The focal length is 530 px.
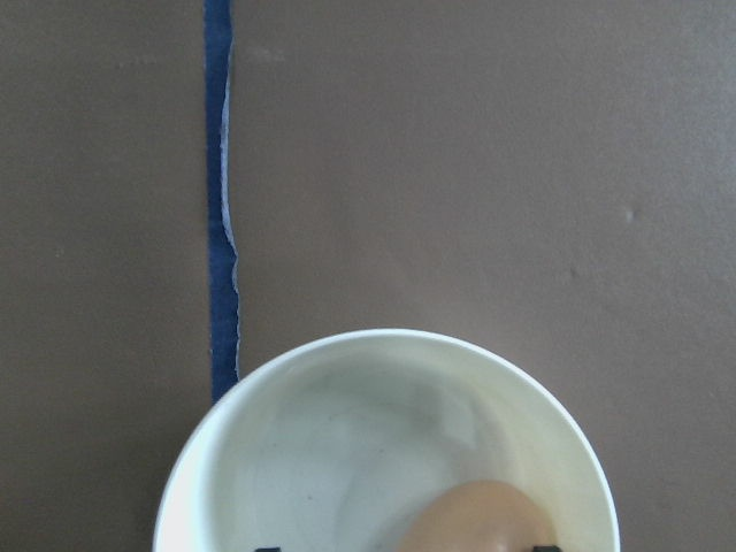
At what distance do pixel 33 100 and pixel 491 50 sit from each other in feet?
0.509

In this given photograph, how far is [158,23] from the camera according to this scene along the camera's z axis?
0.592 ft

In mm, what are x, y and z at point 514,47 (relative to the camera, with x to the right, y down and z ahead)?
(50, -79, 182)

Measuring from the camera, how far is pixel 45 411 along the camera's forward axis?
0.180 m

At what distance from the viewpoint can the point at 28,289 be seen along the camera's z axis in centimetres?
17.8

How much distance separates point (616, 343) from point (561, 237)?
0.041 m

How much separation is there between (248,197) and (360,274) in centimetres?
4.6

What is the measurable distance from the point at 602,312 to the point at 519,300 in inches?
1.14

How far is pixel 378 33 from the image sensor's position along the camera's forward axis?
7.11 inches

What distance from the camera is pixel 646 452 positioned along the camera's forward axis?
184 millimetres

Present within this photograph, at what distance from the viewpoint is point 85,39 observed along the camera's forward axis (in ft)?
0.589

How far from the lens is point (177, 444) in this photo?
18.3 centimetres

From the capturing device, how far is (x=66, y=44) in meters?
0.179

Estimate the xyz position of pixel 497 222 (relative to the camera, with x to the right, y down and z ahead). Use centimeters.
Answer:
(4.4, -1.9, 18.2)
